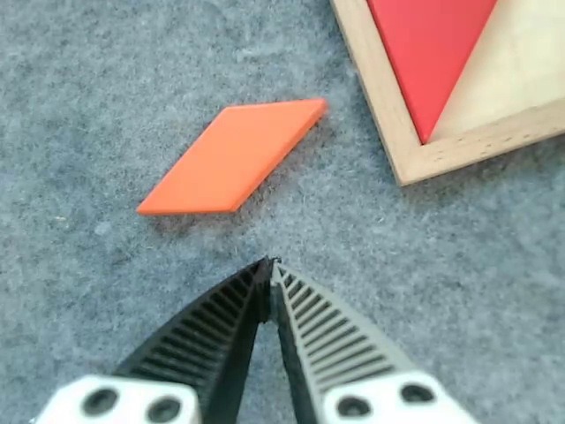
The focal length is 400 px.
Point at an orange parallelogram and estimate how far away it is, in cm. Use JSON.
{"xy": [234, 156], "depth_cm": 13.1}
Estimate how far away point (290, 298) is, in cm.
10.7
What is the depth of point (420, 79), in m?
0.12
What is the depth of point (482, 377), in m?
0.12
